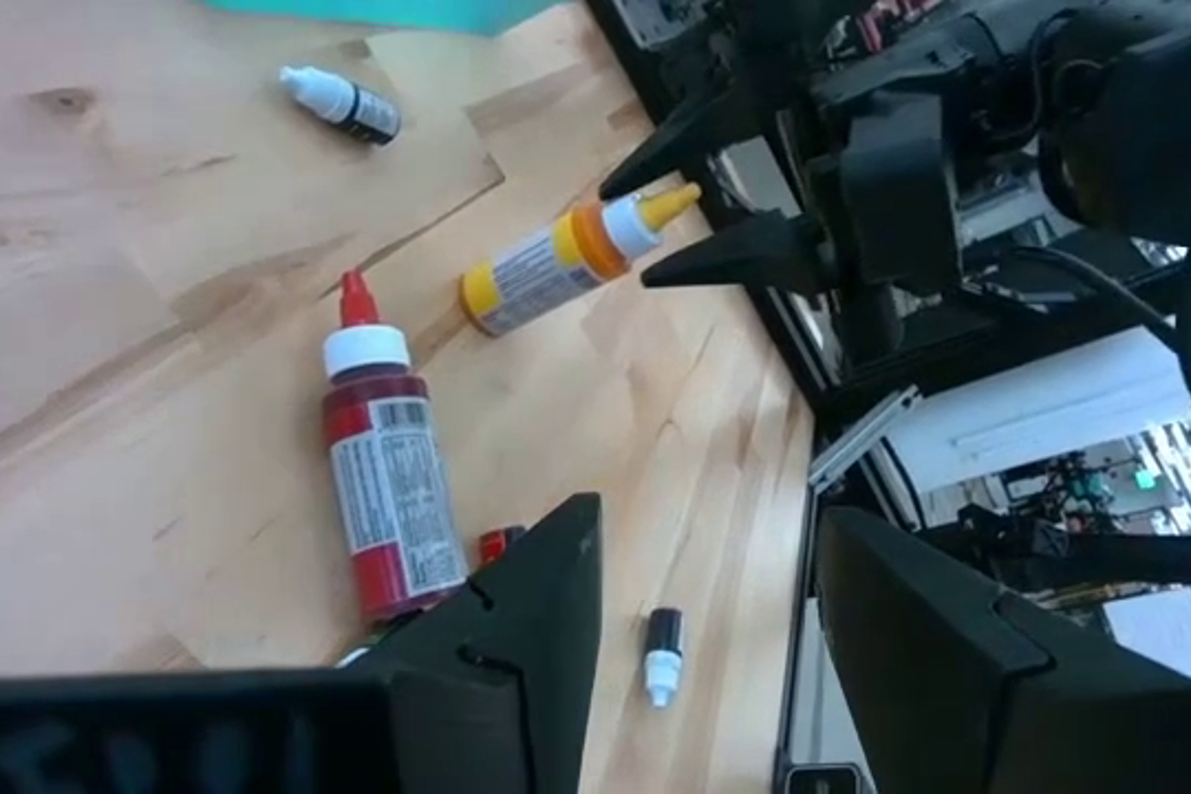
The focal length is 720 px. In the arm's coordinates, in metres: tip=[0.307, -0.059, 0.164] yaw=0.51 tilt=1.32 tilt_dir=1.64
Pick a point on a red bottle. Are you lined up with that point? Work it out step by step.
Red bottle: pixel (389, 470)
Going straight down, the gripper lands at: (141, 710)
Gap right in the image: about 0.025 m
Gap up in the image: about 0.075 m
Image right, in the arm's axes = (cos(yaw), sin(yaw)) = (cos(0.51), sin(0.51)) = (0.873, 0.488)
Image up, in the arm's axes = (-sin(yaw), cos(yaw)) = (-0.488, 0.873)
Move = gap right * image right + gap up * image up = 0.025 * (0.873, 0.488) + 0.075 * (-0.488, 0.873) = (-0.015, 0.078) m
Goal = tip + move = (0.307, -0.059) + (-0.015, 0.078) = (0.292, 0.019) m
Length of the move = sqrt((-0.015)^2 + 0.078^2) = 0.079 m
Lined up (within 0.02 m)? 0.079 >= 0.02, so no
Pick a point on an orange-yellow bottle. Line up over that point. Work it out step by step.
Orange-yellow bottle: pixel (574, 254)
Going straight down, the gripper lands at: (141, 710)
Gap right in the image: about 0.054 m
Gap up in the image: about 0.190 m
Image right, in the arm's axes = (cos(yaw), sin(yaw)) = (cos(0.51), sin(0.51)) = (0.873, 0.488)
Image up, in the arm's axes = (-sin(yaw), cos(yaw)) = (-0.488, 0.873)
Move = gap right * image right + gap up * image up = 0.054 * (0.873, 0.488) + 0.190 * (-0.488, 0.873) = (-0.046, 0.192) m
Goal = tip + move = (0.307, -0.059) + (-0.046, 0.192) = (0.261, 0.133) m
Length of the move = sqrt((-0.046)^2 + 0.192^2) = 0.197 m
Already lined up (within 0.02 m)? 0.197 >= 0.02, so no
